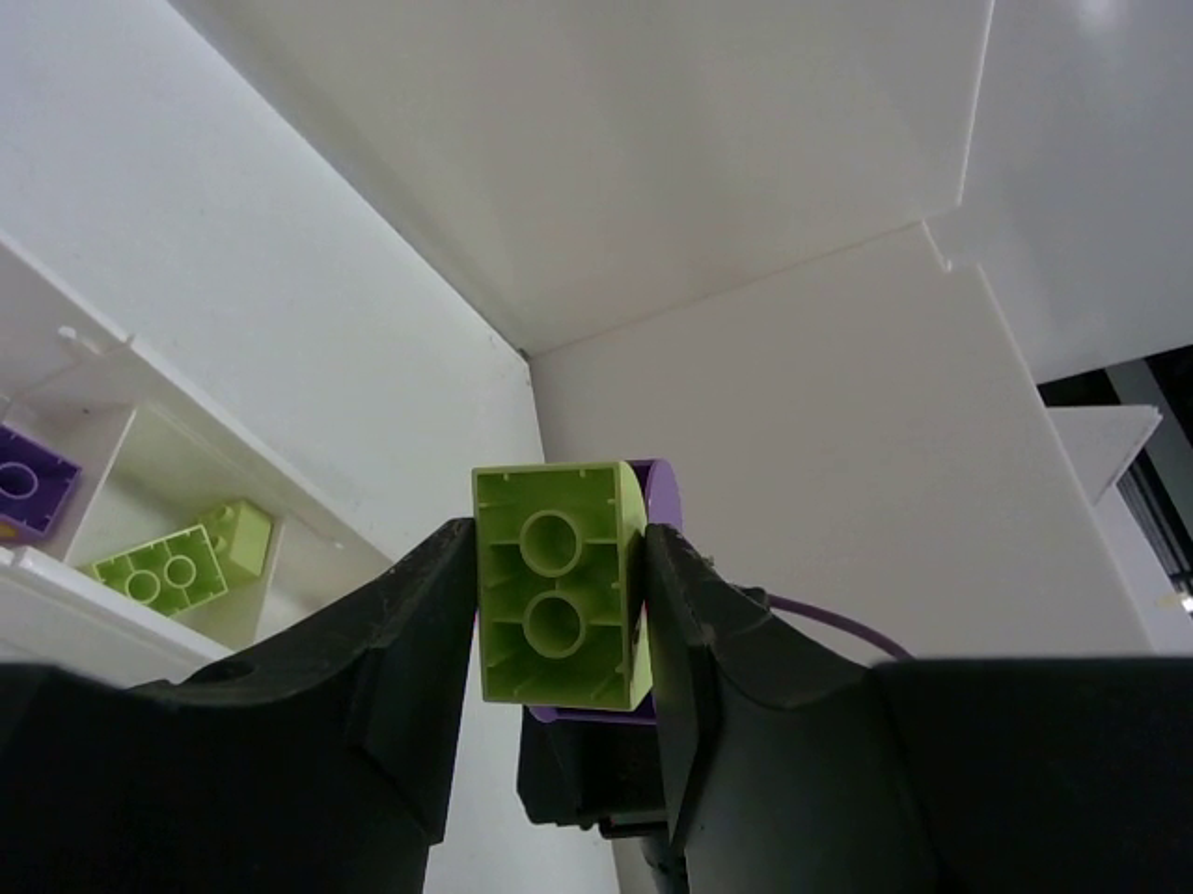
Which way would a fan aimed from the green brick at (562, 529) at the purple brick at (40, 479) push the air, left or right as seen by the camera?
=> left
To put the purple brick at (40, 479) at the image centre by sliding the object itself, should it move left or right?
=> right
